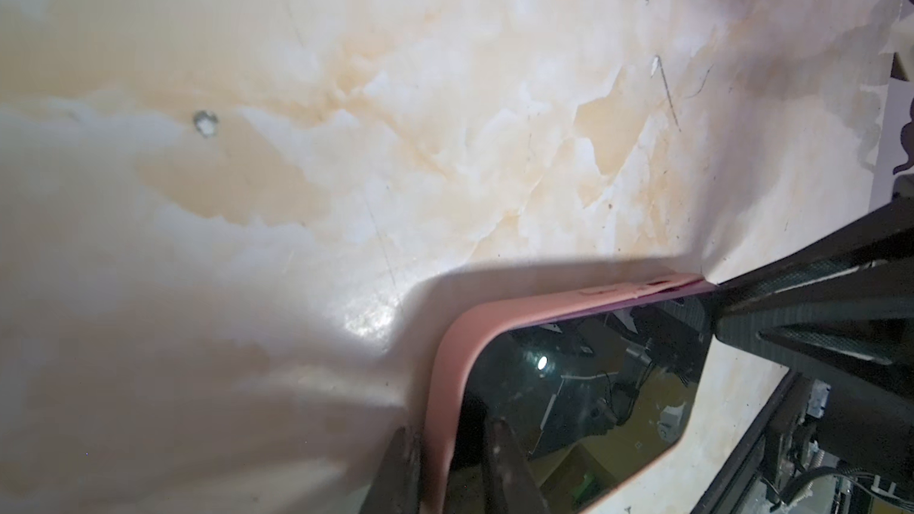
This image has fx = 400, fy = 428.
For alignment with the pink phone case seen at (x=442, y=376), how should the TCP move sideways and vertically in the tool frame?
Left 0.001 m, up 0.016 m.

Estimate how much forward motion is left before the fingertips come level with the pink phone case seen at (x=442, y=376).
0.007 m.

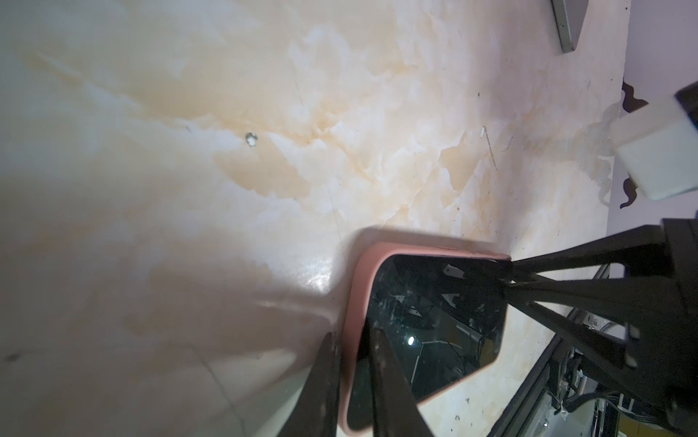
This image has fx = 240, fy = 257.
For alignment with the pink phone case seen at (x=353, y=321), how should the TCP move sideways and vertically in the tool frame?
Right 0.001 m, up 0.010 m.

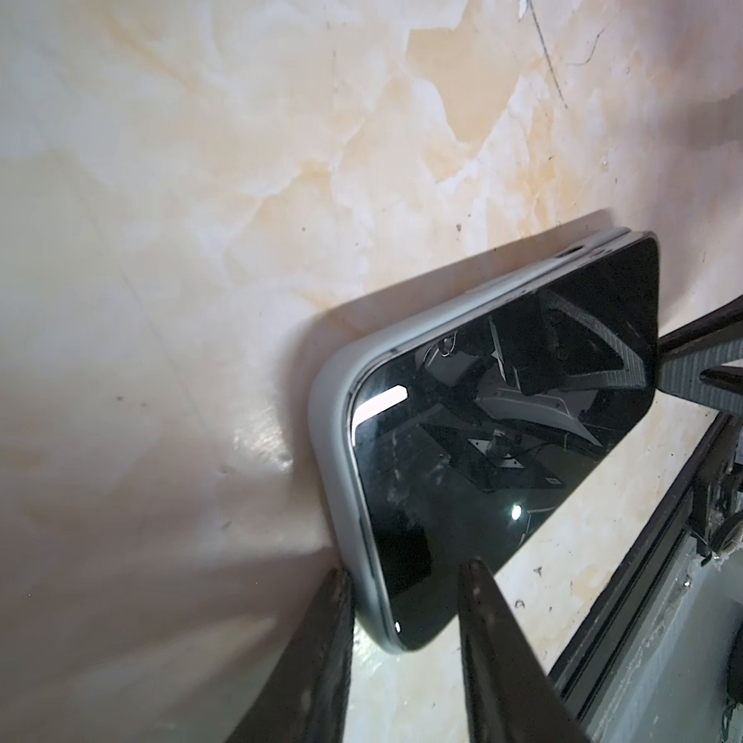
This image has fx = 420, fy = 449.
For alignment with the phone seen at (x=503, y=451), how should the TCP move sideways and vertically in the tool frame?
Right 0.027 m, up 0.018 m.

